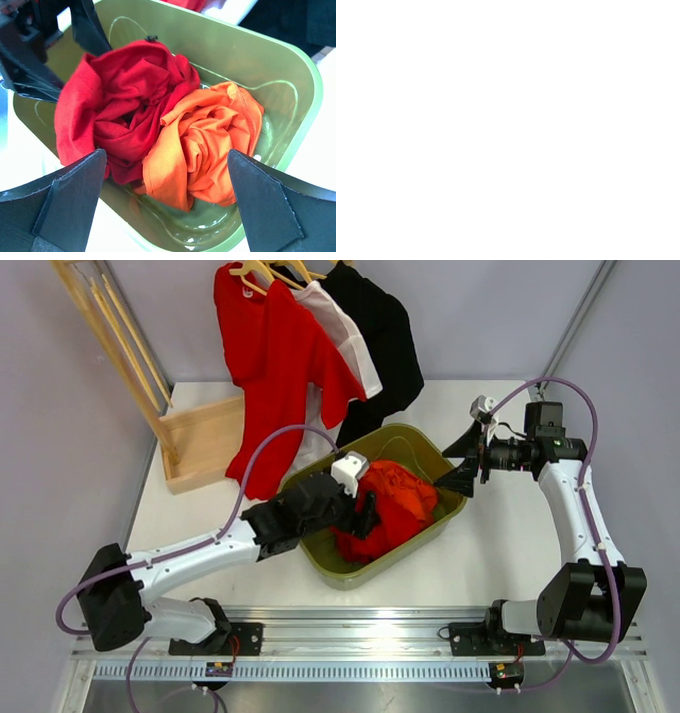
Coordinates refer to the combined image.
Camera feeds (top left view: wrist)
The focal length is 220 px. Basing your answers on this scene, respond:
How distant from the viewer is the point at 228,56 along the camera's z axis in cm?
32.7

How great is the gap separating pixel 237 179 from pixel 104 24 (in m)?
0.38

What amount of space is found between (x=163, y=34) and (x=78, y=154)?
28.0 centimetres

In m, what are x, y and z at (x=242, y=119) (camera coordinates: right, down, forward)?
(0.112, -0.010, 0.320)

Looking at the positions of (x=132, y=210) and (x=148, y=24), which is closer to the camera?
(x=132, y=210)

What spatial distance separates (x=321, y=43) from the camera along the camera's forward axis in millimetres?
263

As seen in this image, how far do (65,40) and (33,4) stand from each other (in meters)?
0.15

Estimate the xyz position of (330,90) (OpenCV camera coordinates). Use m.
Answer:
(0.292, -0.063, 0.381)

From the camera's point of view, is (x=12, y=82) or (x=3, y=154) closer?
(x=12, y=82)

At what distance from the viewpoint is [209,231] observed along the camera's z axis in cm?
30.9

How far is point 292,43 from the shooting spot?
1.100 feet

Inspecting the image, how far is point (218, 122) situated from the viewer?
0.30 m

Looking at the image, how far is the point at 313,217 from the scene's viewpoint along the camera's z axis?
6.2 centimetres

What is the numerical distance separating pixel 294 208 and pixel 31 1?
0.896ft

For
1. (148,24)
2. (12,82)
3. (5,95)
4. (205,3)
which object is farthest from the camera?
(5,95)

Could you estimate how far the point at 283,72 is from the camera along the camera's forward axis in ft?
0.90

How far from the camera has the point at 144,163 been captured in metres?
0.28
